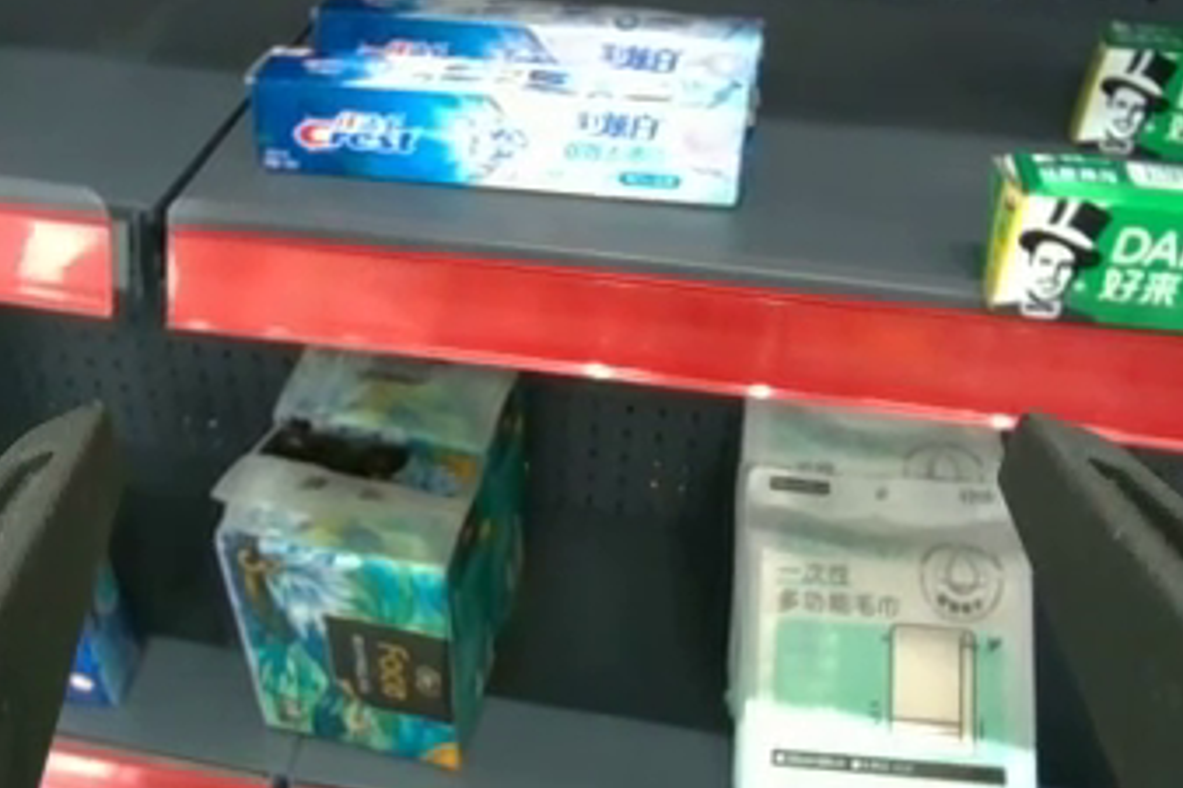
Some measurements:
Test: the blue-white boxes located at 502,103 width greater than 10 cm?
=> no
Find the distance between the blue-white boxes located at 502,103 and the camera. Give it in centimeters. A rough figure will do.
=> Roughly 45 cm from the viewpoint.
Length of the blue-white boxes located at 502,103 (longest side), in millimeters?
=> It's about 195 mm long.
